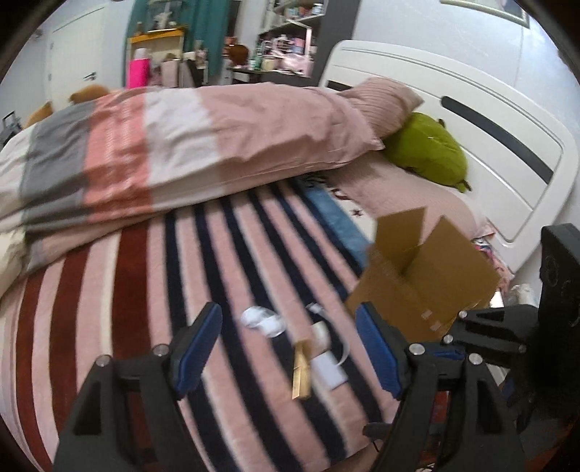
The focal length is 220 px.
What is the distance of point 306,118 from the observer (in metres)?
0.498

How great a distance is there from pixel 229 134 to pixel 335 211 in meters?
0.322

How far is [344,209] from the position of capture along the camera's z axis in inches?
22.39

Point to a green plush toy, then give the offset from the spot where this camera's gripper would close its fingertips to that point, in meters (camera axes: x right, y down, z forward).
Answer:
[428,149], offset (0.442, -0.341, 0.427)

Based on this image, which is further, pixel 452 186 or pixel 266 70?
pixel 266 70

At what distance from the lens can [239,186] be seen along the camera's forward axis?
0.492 metres

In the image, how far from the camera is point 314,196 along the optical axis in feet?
1.947

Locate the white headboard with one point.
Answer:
[489,145]

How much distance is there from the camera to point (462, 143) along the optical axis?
56.9 centimetres

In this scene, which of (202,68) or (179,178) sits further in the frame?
(202,68)

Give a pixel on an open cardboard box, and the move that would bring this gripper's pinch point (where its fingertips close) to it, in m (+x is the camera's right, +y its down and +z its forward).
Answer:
[421, 276], offset (0.241, 0.021, 0.222)

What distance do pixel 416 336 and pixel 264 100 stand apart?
23.64 inches

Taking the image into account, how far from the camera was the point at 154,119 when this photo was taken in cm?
38.2

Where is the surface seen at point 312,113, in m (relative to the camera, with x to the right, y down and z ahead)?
(0.060, -0.341, 0.502)

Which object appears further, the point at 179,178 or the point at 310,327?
the point at 179,178

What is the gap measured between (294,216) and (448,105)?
2.545 feet

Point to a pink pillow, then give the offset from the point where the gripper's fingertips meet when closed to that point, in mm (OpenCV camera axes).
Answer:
(381, 98), offset (269, -464, 374)

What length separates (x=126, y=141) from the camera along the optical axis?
35.0 cm

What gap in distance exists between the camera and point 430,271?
0.333m

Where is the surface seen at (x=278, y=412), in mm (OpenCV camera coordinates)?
(-14, 213, 227)

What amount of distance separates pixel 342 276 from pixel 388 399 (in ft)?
0.789

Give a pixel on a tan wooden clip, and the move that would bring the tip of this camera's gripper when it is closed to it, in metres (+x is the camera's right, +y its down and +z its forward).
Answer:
(302, 370), offset (0.018, 0.131, 0.132)
